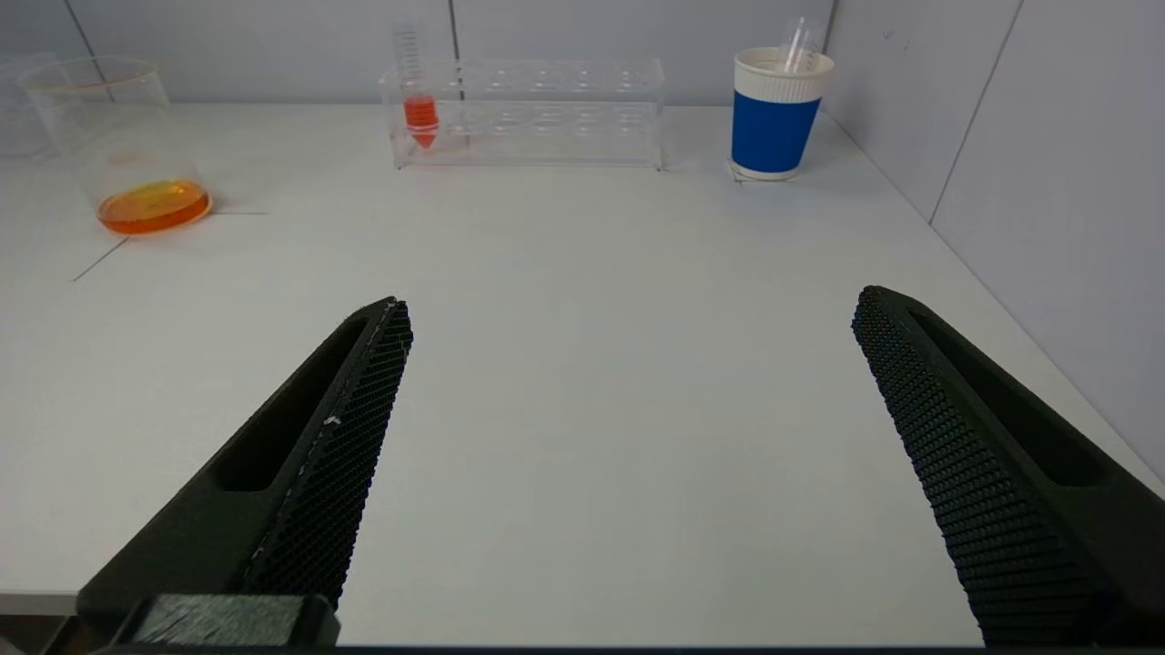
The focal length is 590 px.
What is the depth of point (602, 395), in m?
0.305
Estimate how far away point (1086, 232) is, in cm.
30.9
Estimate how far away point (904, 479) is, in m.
0.264
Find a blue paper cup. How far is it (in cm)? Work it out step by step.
Pixel: (778, 96)
Edges: (734, 111), (815, 115)
Span in pixels = √((815 − 734)² + (115 − 111)²) = 81 px
True span ≈ 6.3 cm
Distance = focal length × true span / span in pixels = 590 × 6.3 / 81 = 45.9 cm
